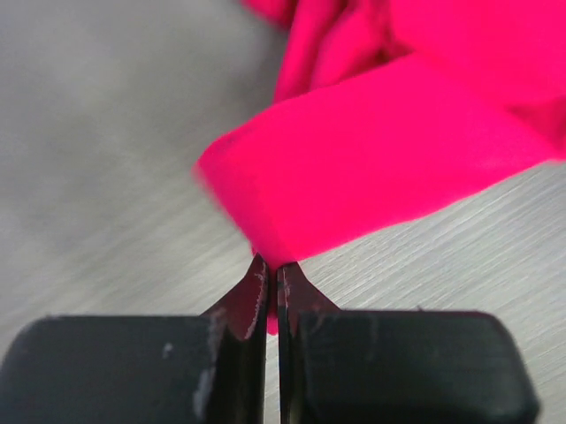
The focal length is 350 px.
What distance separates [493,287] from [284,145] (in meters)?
0.24

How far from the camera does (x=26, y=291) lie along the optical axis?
253 mm

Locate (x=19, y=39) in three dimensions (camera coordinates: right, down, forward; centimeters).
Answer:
(-15.5, -10.3, 20.2)

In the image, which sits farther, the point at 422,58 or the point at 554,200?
the point at 554,200

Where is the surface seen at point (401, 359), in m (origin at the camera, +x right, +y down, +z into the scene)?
(0.011, 0.013, 0.032)

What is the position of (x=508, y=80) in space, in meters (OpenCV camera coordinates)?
(0.107, -0.063, 0.163)

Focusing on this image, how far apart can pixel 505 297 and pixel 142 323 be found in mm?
339

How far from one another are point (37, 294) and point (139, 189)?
11.5cm

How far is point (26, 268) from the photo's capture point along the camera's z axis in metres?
0.25

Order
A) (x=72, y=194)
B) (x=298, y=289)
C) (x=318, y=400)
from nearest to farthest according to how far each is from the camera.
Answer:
(x=318, y=400)
(x=298, y=289)
(x=72, y=194)

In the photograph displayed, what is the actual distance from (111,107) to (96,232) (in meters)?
0.09

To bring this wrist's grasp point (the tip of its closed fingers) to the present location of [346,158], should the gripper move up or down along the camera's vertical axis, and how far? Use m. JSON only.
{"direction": "up", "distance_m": 0.044}

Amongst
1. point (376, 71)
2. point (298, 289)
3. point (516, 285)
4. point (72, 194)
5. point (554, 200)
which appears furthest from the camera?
point (516, 285)

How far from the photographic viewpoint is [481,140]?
0.564 ft

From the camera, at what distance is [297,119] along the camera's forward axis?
0.16m

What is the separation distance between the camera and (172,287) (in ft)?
0.86

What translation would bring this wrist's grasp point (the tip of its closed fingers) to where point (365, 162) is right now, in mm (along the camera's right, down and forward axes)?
(42, -43, 16)

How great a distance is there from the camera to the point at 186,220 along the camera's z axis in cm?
24.7

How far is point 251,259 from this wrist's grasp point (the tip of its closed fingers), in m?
0.12

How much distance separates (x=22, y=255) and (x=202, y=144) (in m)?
0.15

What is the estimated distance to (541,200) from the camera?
27.0cm

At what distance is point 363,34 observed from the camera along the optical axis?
0.560 feet

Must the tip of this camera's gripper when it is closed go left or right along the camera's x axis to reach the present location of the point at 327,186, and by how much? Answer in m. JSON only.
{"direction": "right", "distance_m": 0.024}

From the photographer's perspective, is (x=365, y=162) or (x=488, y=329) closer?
(x=488, y=329)

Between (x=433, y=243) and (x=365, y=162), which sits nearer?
(x=365, y=162)

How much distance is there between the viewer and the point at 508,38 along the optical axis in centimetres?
15.5

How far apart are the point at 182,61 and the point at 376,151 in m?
0.13
